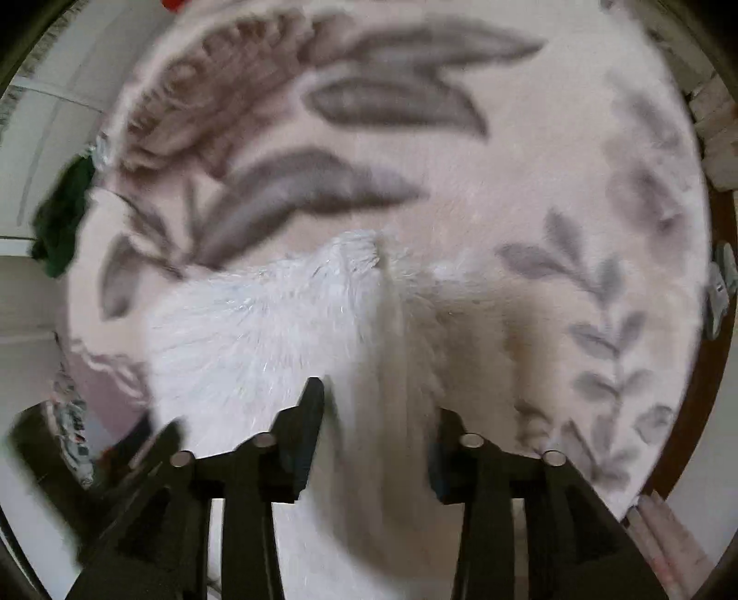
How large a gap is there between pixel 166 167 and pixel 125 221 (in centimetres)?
12.0

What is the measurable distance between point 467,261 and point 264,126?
0.840ft

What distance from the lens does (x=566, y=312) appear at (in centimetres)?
17.3

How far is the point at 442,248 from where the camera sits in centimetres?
19.5

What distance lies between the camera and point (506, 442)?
0.182m

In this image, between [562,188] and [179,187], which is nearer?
[562,188]

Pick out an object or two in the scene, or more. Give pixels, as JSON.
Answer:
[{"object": "white garment", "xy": [286, 333]}]

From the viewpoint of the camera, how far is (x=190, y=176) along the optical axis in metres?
0.280

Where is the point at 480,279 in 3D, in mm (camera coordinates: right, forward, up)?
(82, 188, 28)

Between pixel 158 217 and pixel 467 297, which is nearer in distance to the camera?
pixel 467 297

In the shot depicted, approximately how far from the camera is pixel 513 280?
182 millimetres

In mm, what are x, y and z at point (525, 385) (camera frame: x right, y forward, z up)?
(118, 182, -48)

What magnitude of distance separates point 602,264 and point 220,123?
0.431 meters

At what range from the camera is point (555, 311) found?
0.175 metres

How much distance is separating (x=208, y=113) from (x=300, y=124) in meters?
0.173

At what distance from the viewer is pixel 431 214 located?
19.6 cm

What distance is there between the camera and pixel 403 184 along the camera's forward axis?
0.203 metres
